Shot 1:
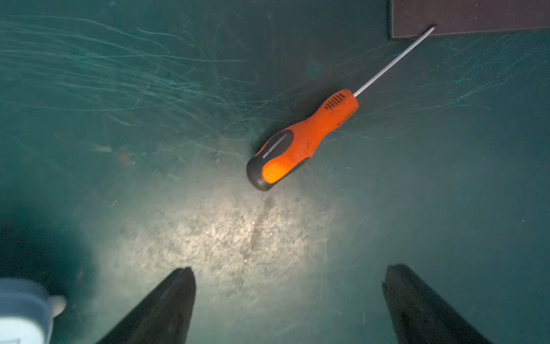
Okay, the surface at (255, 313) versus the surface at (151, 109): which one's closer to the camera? The surface at (151, 109)
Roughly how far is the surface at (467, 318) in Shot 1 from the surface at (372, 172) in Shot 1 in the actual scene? 15.1 centimeters
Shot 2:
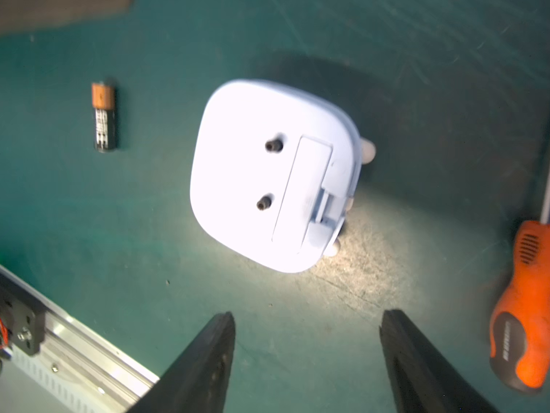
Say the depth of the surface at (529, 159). 11.3 centimeters
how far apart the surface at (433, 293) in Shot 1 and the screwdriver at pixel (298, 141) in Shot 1 10.0 centimeters
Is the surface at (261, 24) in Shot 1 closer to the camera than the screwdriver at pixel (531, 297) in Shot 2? No
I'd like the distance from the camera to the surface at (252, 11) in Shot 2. 15.2 centimeters
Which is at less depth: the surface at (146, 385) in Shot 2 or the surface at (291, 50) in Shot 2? The surface at (291, 50) in Shot 2
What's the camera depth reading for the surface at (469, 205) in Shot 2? 12.9 centimeters
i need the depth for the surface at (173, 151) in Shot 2 20.1 centimeters
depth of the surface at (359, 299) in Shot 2 16.9 centimeters
